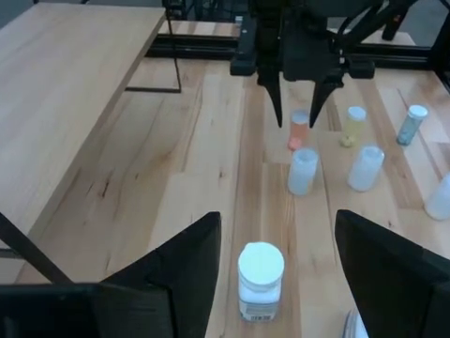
Which direction on screen, down or up, brings the yellowish-capped small bottle near (354, 116) to the small translucent bluish bottles near (366, 168)? down
State whether the fingertips appear to the right or left of the yellowish-capped small bottle near (354, 116) in the image. left
What direction should the gripper shift laterally to get closer to the small translucent bluish bottles near (366, 168)? right
Quick check: if the gripper pushes 0.2 metres straight ahead, do the fingertips stop short of the yellowish-capped small bottle near (354, 116)? yes
